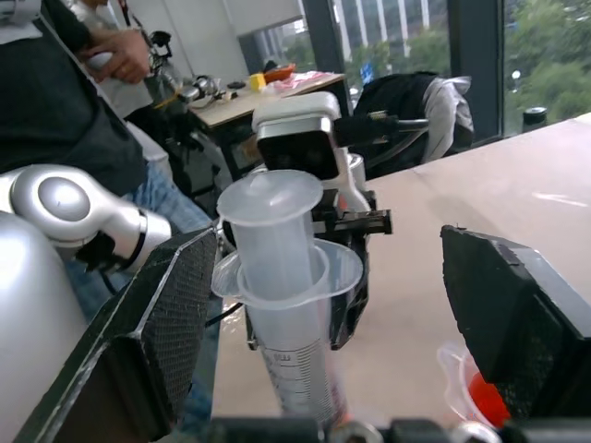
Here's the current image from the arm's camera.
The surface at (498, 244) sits 7.8 cm from the camera.
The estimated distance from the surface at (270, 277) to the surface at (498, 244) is 9.2 cm.
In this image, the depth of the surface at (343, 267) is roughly 15.9 cm.
